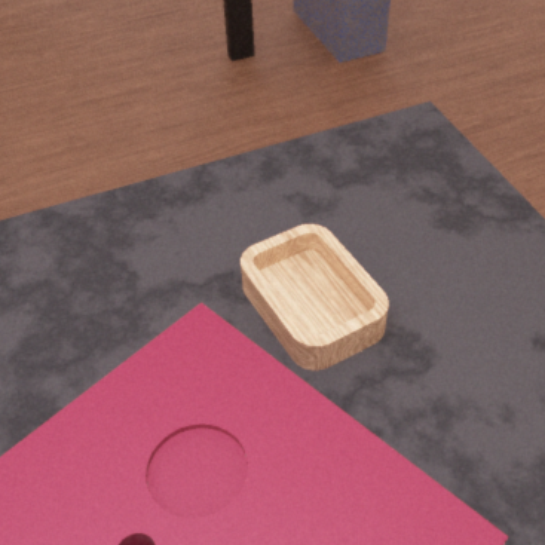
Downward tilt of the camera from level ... 48°
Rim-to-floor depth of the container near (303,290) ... 18 millimetres
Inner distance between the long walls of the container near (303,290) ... 52 millimetres
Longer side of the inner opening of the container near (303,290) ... 81 millimetres
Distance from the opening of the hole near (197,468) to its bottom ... 4 millimetres
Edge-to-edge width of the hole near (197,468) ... 51 millimetres
